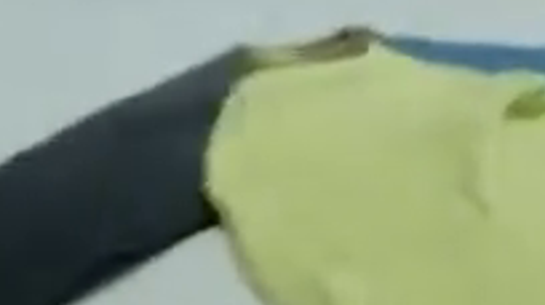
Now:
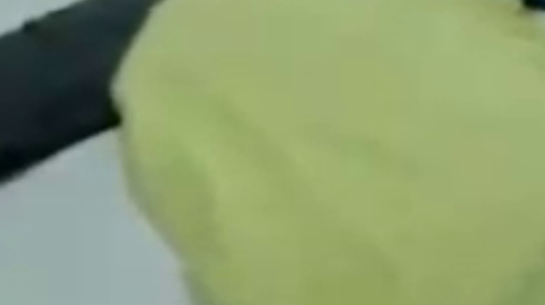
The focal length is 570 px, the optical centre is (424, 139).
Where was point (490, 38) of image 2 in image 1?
[541, 129]
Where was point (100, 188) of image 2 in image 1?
[194, 286]
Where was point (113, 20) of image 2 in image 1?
[191, 109]
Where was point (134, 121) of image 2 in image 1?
[224, 220]
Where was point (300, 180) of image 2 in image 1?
[391, 283]
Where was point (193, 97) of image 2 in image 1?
[278, 196]
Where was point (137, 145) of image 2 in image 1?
[229, 245]
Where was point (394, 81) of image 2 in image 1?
[466, 181]
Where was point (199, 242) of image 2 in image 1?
out of view
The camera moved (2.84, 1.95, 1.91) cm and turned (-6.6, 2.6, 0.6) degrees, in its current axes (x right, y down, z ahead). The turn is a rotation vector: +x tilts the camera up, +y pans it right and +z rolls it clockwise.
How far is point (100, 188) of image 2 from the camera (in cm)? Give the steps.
In image 1: (194, 286)
Lens distortion: too large to triangulate
Estimated depth ≈ 22.6 cm
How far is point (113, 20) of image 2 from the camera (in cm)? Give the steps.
In image 1: (191, 109)
Lens distortion: too large to triangulate
Estimated depth ≈ 34.3 cm
